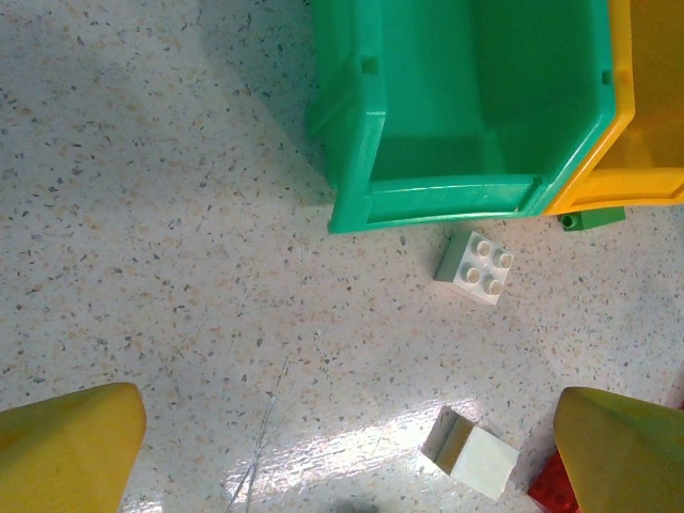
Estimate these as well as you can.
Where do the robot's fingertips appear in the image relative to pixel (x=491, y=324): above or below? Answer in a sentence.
The robot's fingertips appear below pixel (x=491, y=324) in the image.
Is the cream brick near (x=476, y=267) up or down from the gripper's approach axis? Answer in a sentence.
In the gripper frame, the vertical direction toward the cream brick near (x=476, y=267) is down.
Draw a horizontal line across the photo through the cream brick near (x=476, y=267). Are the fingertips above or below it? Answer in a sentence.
The fingertips appear below the cream brick near (x=476, y=267) in the photo.
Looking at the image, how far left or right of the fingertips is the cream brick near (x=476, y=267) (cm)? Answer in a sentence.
The lateral shift required before the jaws line up with the cream brick near (x=476, y=267) is 7.0 centimetres to the right.
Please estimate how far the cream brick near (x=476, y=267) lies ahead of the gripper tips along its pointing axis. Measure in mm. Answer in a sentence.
The remaining forward travel before the fingers are even with the cream brick near (x=476, y=267) is 134 millimetres.
